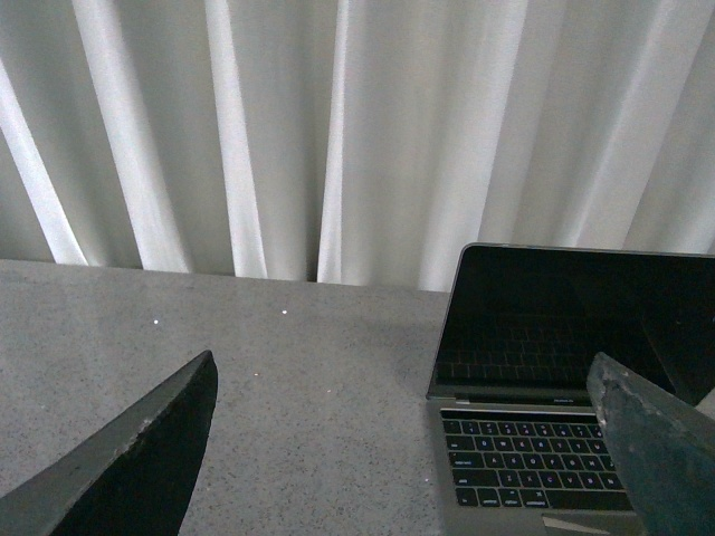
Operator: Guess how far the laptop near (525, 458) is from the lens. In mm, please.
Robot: Around 424 mm
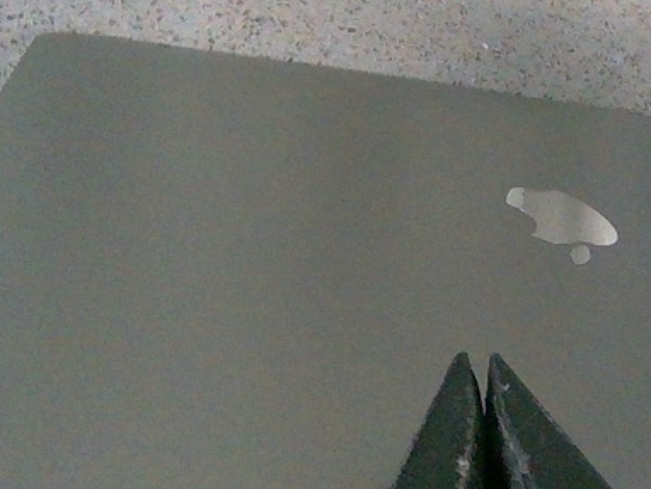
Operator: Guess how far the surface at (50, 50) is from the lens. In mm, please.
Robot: Around 237 mm
